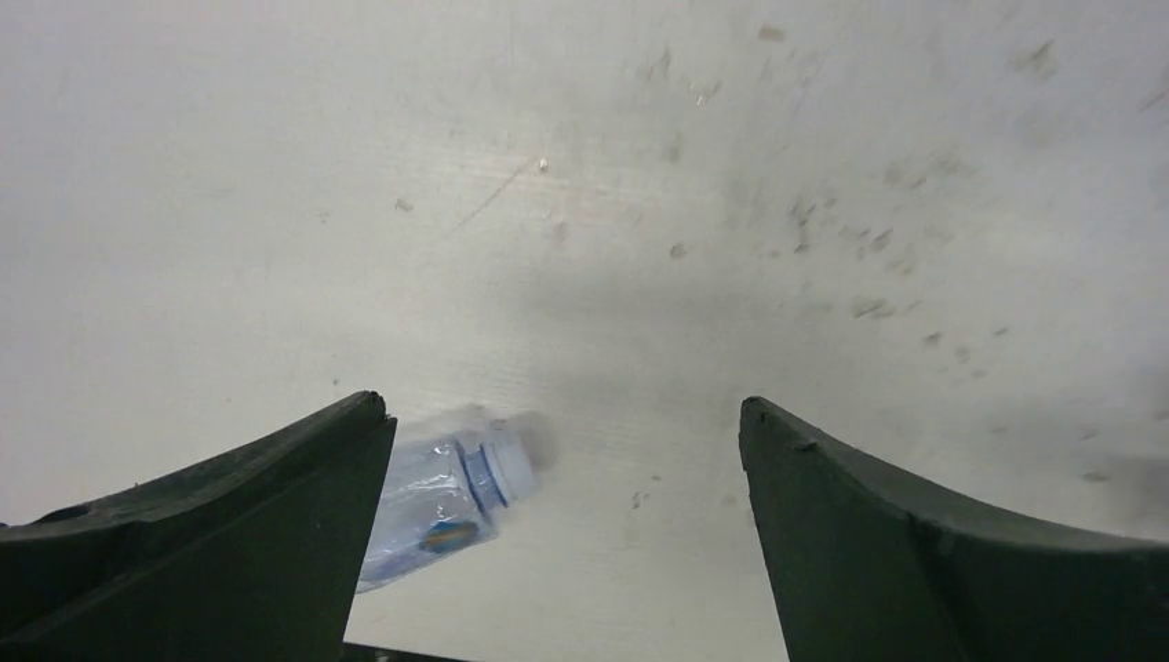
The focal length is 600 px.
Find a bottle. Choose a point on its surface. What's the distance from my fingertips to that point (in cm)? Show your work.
Where the fingertips would meet: at (560, 406), depth: about 14.9 cm
Bottle: at (461, 476), depth: about 27.4 cm
Ahead = object depth - fingertip depth = 27.4 - 14.9 = 12.5 cm
Right of the fingertips: about -5.0 cm
Down from the fingertips: about 4.6 cm
Straight-line distance = sqrt(ahead^2 + right^2 + down^2) = sqrt(12.5^2 + (-5.0)^2 + 4.6^2) = 14.2 cm
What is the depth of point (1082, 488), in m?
0.306
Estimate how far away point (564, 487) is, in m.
0.314
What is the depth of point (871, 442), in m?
0.306
